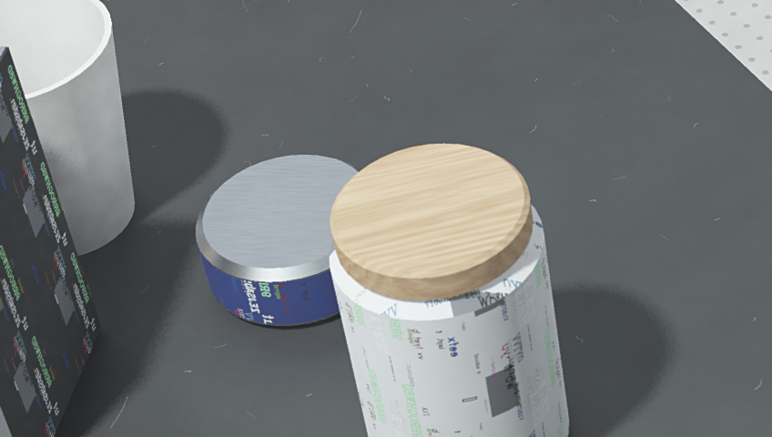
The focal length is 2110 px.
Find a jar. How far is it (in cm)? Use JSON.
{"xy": [447, 298], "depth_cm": 76.9}
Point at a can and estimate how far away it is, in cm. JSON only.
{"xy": [274, 239], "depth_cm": 93.0}
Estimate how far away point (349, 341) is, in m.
0.813
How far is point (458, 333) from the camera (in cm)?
77.4
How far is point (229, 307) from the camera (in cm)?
94.2
